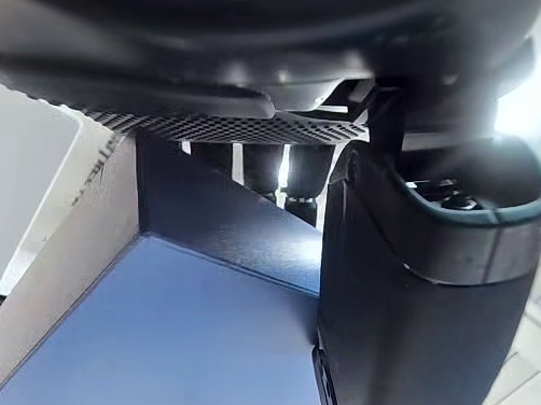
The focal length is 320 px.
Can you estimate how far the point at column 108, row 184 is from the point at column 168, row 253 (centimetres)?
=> 3
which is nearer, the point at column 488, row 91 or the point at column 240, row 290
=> point at column 488, row 91
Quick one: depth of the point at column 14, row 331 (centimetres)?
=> 8
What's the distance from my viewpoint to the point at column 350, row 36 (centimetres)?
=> 5
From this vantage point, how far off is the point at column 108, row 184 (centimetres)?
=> 8
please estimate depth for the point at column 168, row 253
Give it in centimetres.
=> 6
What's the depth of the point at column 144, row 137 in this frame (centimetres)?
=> 8
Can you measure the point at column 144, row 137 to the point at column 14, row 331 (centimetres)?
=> 6
